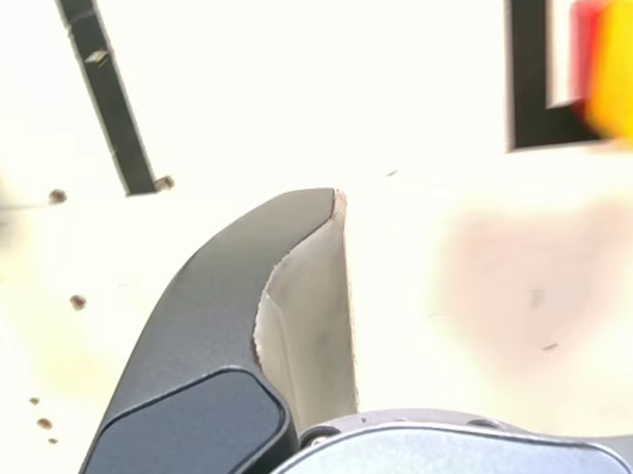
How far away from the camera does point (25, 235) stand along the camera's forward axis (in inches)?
12.22

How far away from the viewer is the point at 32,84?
0.268 meters

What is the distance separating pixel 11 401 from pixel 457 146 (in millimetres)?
340

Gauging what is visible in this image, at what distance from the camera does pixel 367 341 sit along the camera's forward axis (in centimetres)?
29.6

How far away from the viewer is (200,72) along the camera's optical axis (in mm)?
248

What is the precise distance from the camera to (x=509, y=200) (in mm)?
245

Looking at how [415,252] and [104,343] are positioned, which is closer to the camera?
[415,252]

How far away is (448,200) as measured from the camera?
0.251 m

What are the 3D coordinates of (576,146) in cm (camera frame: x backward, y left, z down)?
(-22.8, -11.1, -3.9)

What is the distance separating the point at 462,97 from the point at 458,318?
11.2 centimetres

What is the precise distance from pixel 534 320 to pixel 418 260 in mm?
67

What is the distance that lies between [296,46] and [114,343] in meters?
0.209

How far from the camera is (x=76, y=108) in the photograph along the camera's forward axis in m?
0.269

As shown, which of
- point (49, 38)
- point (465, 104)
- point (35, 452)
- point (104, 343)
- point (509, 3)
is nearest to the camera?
point (509, 3)

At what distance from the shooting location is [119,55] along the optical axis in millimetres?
252

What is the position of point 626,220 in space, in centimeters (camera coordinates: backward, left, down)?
(-23.8, -13.9, -0.8)

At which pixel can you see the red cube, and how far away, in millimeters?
[588,46], 200 millimeters

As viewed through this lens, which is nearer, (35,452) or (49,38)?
(49,38)
